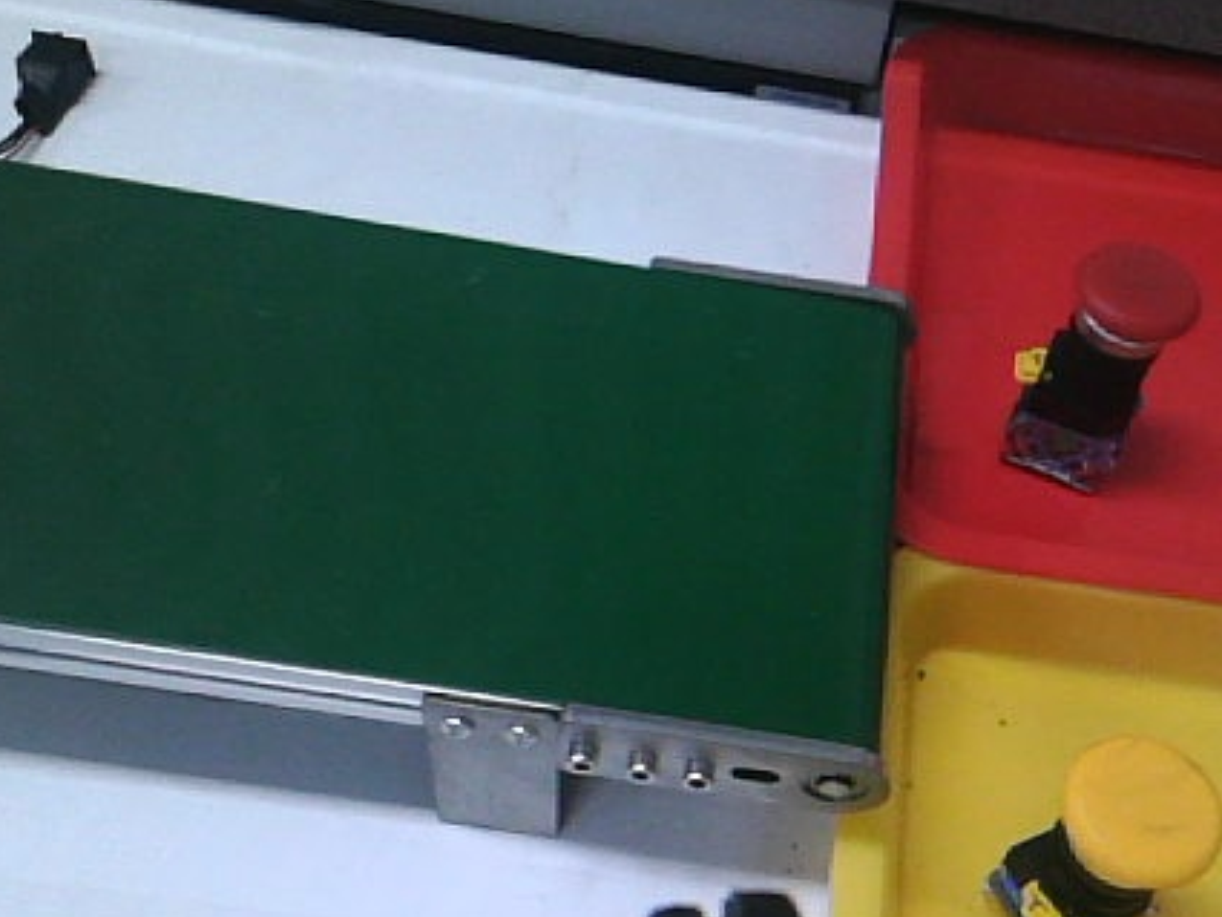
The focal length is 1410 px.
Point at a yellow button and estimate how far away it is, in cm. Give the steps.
Location: (1142, 814)
Opposite edges: (1144, 740), (1144, 886)
Apparent size = 886 - 740 = 146 px
Real size: about 3.5 cm
Distance from the camera = focal length * real size / apparent size = 1410 * 3.5 / 146 = 33.8 cm
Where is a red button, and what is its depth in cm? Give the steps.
Location: (1137, 291)
Opposite edges: (1078, 285), (1200, 301)
Apparent size = sqrt((1200 - 1078)^2 + (301 - 285)^2) = 123 px
Real size: about 3.6 cm
Distance from the camera = focal length * real size / apparent size = 1410 * 3.6 / 123 = 41.3 cm
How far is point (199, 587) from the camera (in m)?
0.34
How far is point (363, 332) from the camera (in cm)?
39.0
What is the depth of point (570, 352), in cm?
39.4
